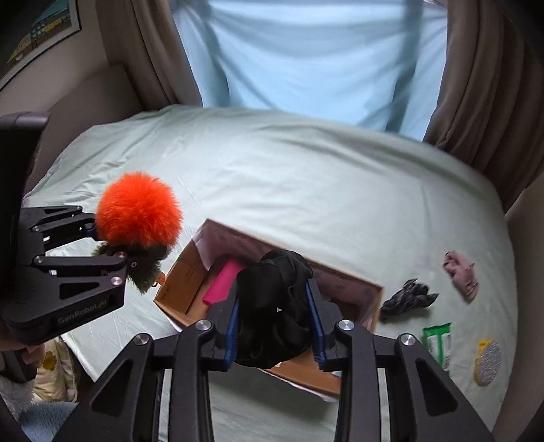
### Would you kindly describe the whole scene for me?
A robotic or hand-held gripper is over a bed with a pale cover, with a fluffy orange item near it on the left. An open box with a few things in and over it sits in the middle, and several small items lie on the right side of the bed. Behind the bed is a window with a light sheer curtain between darker drapes.

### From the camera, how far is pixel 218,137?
691mm.

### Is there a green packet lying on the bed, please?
Yes, there is a green and white packet on the bed.

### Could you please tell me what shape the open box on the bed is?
The open box is rectangular.

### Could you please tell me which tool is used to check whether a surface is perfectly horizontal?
A spirit level

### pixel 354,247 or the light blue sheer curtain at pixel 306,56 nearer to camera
Pixel 354,247.

